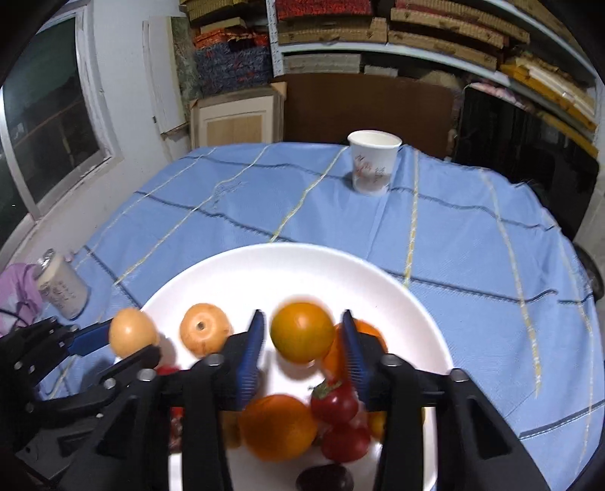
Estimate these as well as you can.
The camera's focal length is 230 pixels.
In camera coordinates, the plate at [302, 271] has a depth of 20.2cm.
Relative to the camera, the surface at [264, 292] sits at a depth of 20.1cm.
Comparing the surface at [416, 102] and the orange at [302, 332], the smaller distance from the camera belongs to the orange at [302, 332].
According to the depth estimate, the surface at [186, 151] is 130.2cm from the camera.
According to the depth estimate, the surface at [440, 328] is 17.8cm from the camera.
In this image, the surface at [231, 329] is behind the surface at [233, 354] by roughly 8.3cm.
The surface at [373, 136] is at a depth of 29.3cm.
